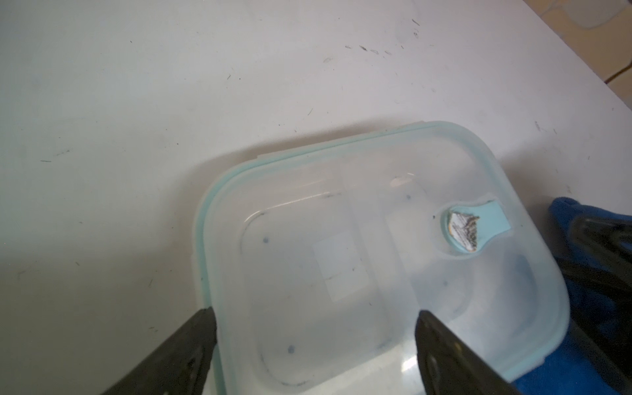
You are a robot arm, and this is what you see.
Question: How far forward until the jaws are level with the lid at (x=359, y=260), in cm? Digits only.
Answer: 7.6

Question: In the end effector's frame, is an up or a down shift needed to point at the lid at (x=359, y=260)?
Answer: down

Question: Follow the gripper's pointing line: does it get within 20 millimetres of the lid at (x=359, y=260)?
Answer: nope

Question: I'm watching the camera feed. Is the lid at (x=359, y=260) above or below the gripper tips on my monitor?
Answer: above

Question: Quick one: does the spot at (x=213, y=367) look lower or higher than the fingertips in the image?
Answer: lower

